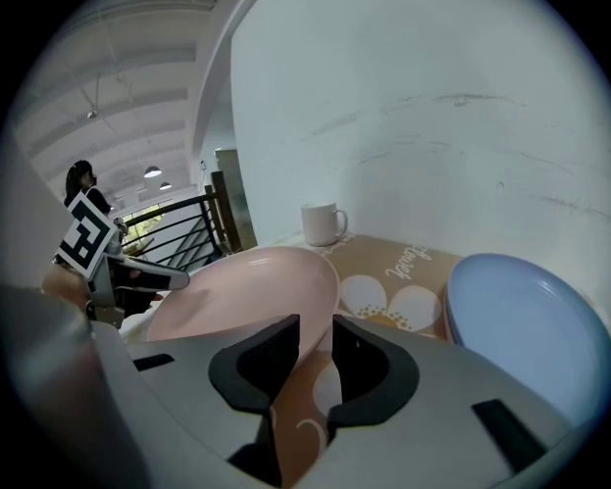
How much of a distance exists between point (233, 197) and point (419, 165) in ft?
15.098

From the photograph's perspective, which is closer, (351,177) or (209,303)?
(209,303)

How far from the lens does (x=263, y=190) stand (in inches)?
26.67

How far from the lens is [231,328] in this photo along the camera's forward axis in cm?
15.2

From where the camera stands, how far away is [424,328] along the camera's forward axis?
0.365ft

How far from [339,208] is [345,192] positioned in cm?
4.7

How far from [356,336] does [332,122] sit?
0.427 meters

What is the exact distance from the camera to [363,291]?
0.183 metres

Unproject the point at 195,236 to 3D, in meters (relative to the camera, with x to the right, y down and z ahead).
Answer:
(-2.124, -0.149, 2.522)

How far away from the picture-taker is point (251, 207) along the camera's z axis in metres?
0.855

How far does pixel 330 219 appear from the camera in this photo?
0.310m

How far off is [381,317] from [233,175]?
15.605 feet

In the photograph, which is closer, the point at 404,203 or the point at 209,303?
the point at 209,303

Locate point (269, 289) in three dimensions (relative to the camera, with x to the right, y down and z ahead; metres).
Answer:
(-0.055, 0.068, 0.215)

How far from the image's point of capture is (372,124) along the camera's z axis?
242mm

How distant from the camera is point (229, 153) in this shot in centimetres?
357.9

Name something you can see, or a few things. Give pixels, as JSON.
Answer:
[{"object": "blue plate", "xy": [524, 317]}]

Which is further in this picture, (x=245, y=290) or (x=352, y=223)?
(x=352, y=223)
